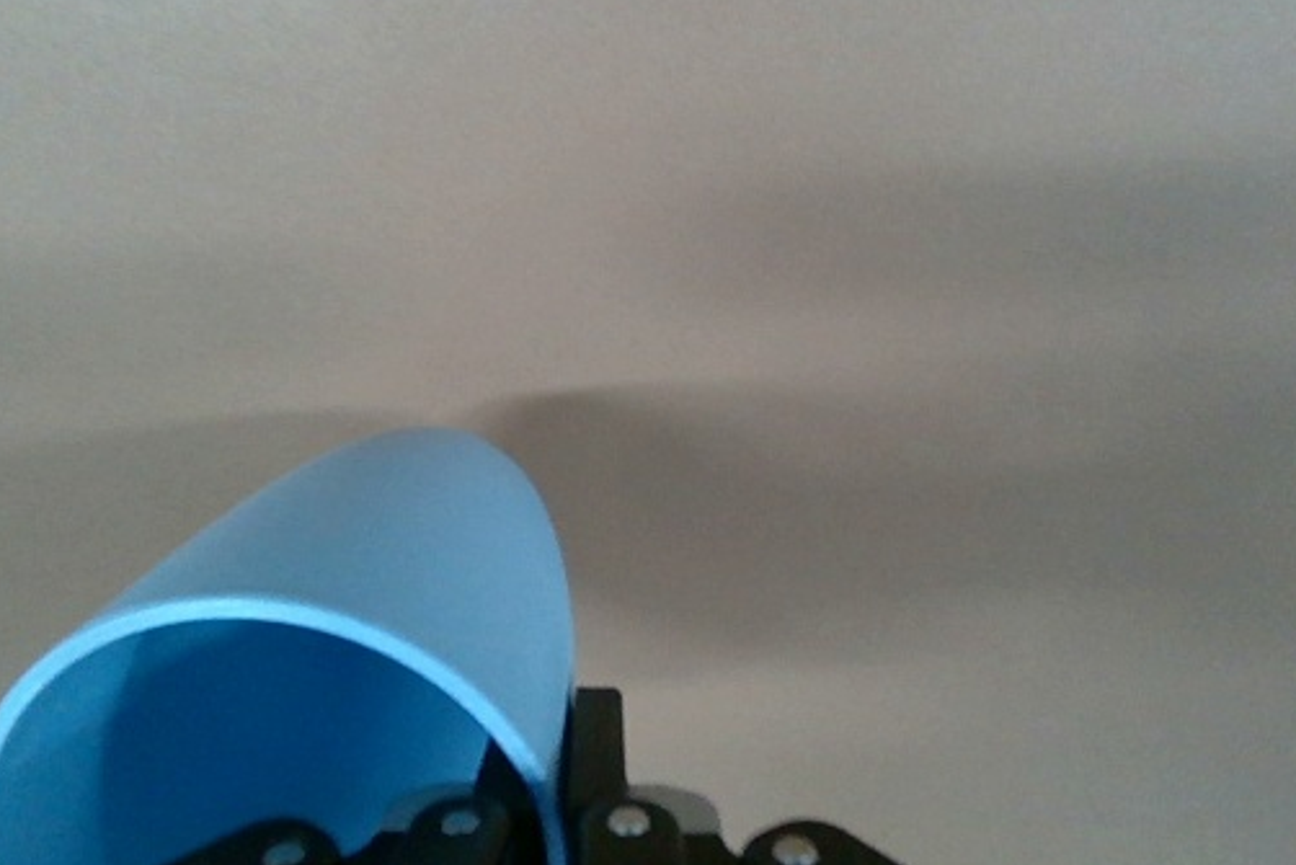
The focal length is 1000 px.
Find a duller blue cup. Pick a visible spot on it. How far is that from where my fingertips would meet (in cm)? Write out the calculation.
Where the fingertips would meet: pixel (570, 750), depth ≈ 16.4 cm
Duller blue cup: pixel (324, 664), depth ≈ 21.0 cm
Ahead = object depth - fingertip depth = 21.0 - 16.4 = 4.6 cm
Right of the fingertips ≈ -5.5 cm
Down from the fingertips ≈ -0.1 cm
Distance = sqrt(ahead^2 + right^2 + down^2) = sqrt(4.6^2 + (-5.5)^2 + (-0.1)^2) = 7.2 cm
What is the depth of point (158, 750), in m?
0.17
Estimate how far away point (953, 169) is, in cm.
24.2
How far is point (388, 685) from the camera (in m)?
0.22
